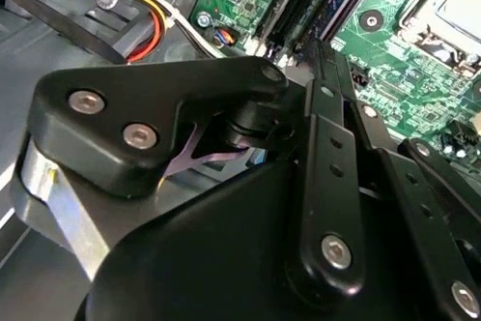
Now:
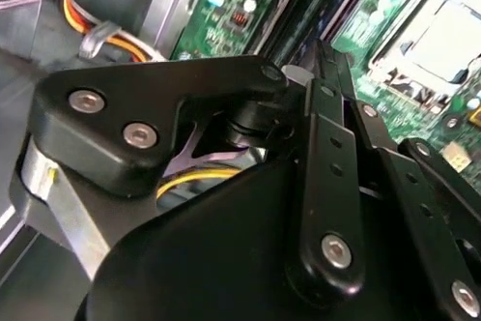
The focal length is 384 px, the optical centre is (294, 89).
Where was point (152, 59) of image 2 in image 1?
[171, 16]
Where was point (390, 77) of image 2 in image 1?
[421, 38]
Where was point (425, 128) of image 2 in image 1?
[455, 94]
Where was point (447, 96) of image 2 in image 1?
out of view
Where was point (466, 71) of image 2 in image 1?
out of view
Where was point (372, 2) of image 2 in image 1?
out of view
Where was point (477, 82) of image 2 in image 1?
out of view
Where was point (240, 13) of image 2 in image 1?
out of view
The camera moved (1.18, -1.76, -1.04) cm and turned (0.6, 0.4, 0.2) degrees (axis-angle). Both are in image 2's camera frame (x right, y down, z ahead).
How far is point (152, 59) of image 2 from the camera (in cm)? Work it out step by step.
Match in image 1: (171, 16)
Lens distortion: small
With the camera's turn undone = (171, 16) rotated by (-0.6, -0.4, -0.2) degrees = (168, 20)
Disparity in y = 20 - 59 = -39 px
Pixels from centre = 20 - 89 = -69 px
Depth = (focal length * move down - pixels from centre * move ahead) / disparity = (384 * (-1.76) - (-69) * (-1.04)) / (-39) = (-675.84 - 71.76) / (-39) = -747.6 / (-39) = 19.2 cm
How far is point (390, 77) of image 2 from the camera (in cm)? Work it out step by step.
Match in image 1: (421, 38)
Lens distortion: small
With the camera's turn undone = (421, 38) rotated by (-0.6, -0.4, -0.2) degrees = (418, 42)
Disparity in y = 42 - 77 = -35 px
Pixels from centre = 42 - 89 = -47 px
Depth = (focal length * move down - pixels from centre * move ahead) / disparity = (384 * (-1.76) - (-47) * (-1.04)) / (-35) = (-675.84 - 48.88) / (-35) = -724.72 / (-35) = 20.7 cm
